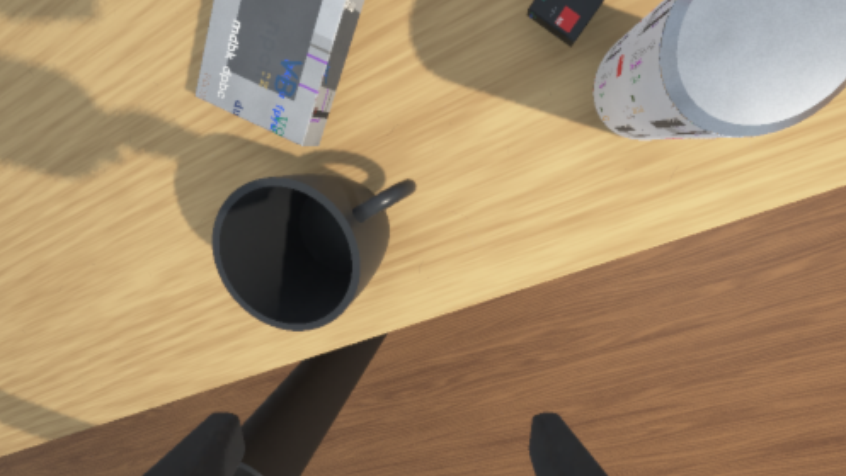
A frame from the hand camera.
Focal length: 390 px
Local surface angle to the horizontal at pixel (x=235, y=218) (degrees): 89 degrees
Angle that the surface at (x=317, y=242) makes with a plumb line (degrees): 90 degrees
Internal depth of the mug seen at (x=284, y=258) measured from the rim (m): 0.085 m
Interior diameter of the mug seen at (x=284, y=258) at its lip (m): 0.084 m
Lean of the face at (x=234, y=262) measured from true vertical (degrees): 1 degree
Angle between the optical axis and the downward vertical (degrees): 17 degrees
